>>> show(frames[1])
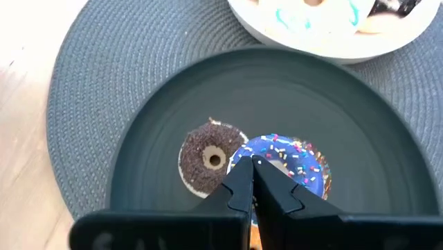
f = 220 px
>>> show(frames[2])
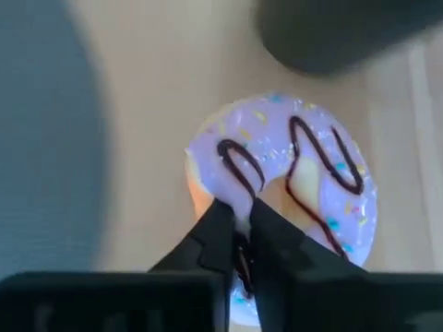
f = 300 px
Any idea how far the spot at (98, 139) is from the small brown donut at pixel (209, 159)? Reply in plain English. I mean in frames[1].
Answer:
The direct distance between the spot at (98, 139) and the small brown donut at pixel (209, 159) works out to 9.2 centimeters.
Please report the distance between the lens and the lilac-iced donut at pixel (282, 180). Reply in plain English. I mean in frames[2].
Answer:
The camera is separated from the lilac-iced donut at pixel (282, 180) by 11.1 centimeters.
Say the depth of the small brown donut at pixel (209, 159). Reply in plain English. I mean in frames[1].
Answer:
From the lens, the small brown donut at pixel (209, 159) is about 14.2 centimeters away.
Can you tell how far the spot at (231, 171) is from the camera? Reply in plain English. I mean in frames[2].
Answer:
The depth of the spot at (231, 171) is 9.8 centimeters.
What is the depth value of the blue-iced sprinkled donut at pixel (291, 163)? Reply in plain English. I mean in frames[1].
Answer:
The distance from the camera to the blue-iced sprinkled donut at pixel (291, 163) comes out to 11.2 centimeters.
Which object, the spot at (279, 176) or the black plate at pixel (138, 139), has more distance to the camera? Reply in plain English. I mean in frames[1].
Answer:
In terms of distance to the camera, between the spot at (279, 176) and the black plate at pixel (138, 139) the larger belongs to the black plate at pixel (138, 139).
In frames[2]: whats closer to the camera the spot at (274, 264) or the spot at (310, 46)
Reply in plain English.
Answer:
Of the spot at (274, 264) and the spot at (310, 46), the camera is closer to the spot at (274, 264).
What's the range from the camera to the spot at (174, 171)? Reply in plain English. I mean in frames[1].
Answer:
The depth of the spot at (174, 171) is 15.6 centimeters.
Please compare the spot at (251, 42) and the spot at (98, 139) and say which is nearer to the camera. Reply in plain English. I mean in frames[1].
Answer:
When the spot at (251, 42) and the spot at (98, 139) are compared by distance to the camera, the closer is the spot at (98, 139).
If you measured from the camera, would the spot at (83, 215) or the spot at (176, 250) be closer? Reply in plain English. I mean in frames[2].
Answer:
When the spot at (83, 215) and the spot at (176, 250) are compared by distance to the camera, the closer is the spot at (176, 250).
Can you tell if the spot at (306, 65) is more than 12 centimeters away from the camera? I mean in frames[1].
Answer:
Yes
